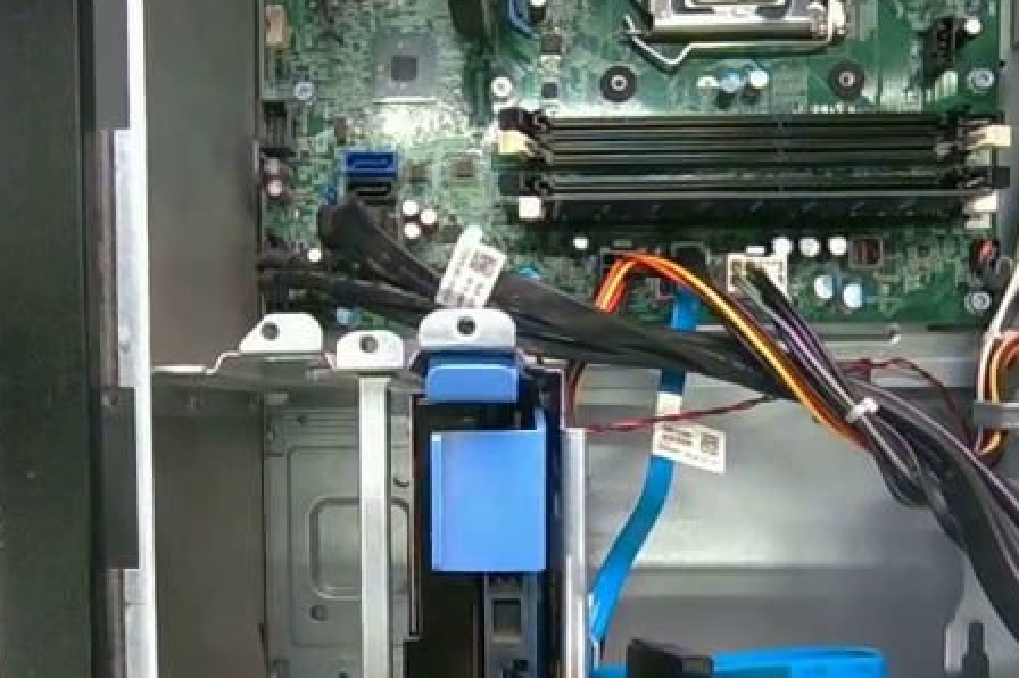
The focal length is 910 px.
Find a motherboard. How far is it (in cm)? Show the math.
Location: (726, 83)
Endpoints: (262, 110), (997, 110)
Span in the image = 997 − 262 = 735 px
Actual span ≈ 24.1 cm
Depth = focal length × actual span / span in the image = 910 × 24.1 / 735 = 29.8 cm
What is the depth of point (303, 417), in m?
0.320
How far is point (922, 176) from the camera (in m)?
0.287
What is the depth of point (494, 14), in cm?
28.1
